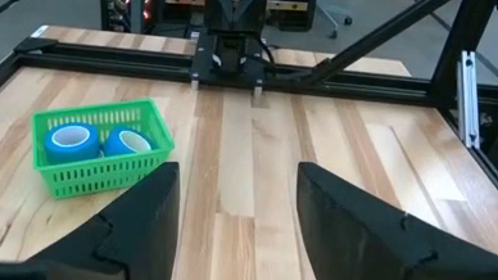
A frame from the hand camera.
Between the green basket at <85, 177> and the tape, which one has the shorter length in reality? the tape
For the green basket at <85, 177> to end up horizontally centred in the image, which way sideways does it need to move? right
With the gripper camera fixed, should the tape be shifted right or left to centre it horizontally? right
